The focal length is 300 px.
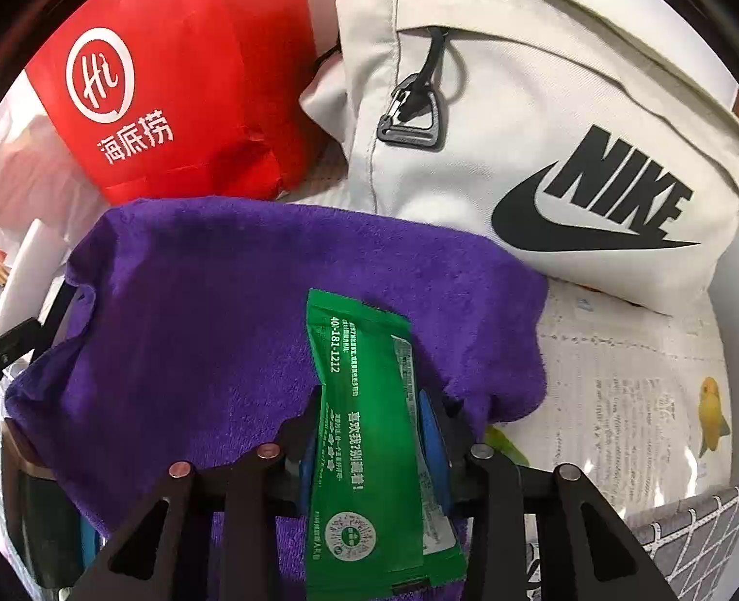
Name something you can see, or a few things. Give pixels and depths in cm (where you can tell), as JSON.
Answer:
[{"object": "green glossy packet", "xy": [369, 449], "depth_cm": 8.8}, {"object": "tablecloth", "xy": [626, 406]}, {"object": "off-white canvas Nike bag", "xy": [563, 158], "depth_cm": 10.2}]

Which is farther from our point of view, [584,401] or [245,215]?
[245,215]

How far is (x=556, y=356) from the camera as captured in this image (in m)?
0.141

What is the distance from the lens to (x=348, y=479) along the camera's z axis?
0.079m

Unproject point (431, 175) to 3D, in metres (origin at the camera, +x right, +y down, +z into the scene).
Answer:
(0.029, -0.060, 0.132)

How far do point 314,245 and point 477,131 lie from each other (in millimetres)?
104

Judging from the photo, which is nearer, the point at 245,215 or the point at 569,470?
the point at 569,470

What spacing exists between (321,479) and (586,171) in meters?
0.161

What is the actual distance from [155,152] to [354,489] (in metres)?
0.241

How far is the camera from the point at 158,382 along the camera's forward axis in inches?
5.66

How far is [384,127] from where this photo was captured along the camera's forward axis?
0.129m

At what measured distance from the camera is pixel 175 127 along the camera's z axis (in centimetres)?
14.1

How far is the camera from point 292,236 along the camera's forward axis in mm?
165

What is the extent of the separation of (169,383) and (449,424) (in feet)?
0.508

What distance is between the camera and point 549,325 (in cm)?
14.9

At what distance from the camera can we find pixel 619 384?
0.128 m

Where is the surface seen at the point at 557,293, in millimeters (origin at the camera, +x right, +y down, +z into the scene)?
(116, -6, 159)

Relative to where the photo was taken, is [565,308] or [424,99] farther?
[565,308]
